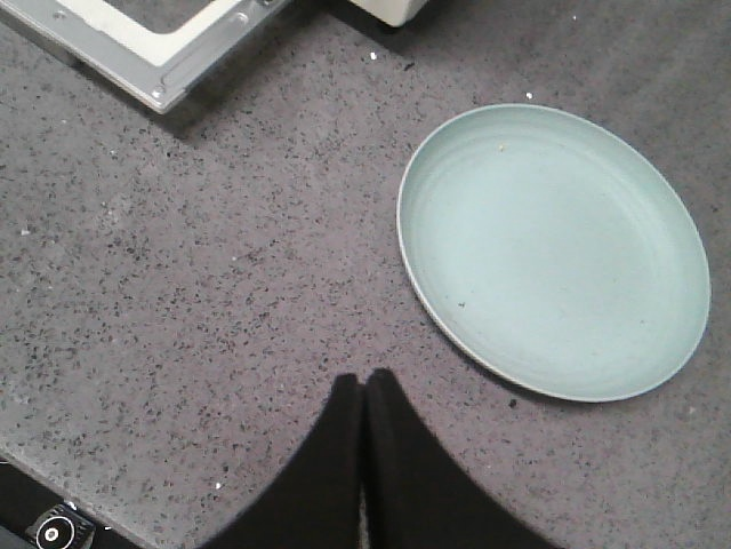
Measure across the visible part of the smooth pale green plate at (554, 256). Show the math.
Physical span ≈ 20.0 cm
Edges: (418, 148), (688, 358)
Span in the image = √((688 − 418)² + (358 − 148)²) = 342 px
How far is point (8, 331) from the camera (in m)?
0.275
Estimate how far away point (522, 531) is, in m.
0.064
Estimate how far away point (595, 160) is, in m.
0.398
